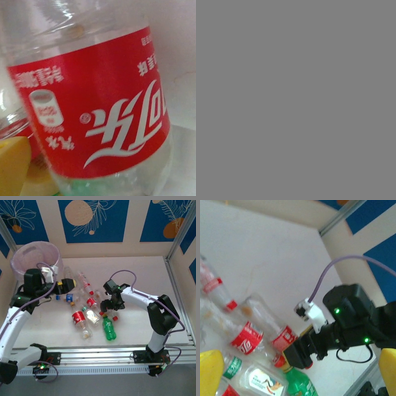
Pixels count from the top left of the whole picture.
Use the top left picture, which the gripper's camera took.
the cola bottle located at column 104, row 122 separation from fingertips: 0.038 m
